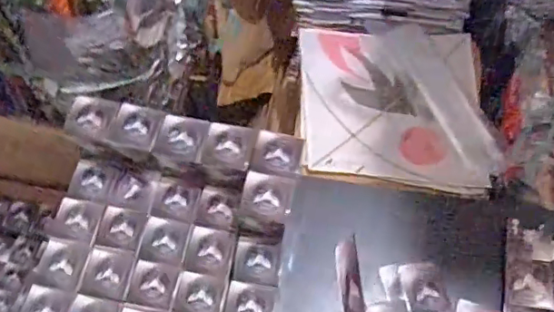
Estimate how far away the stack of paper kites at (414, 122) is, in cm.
100.5
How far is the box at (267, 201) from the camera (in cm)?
67.2
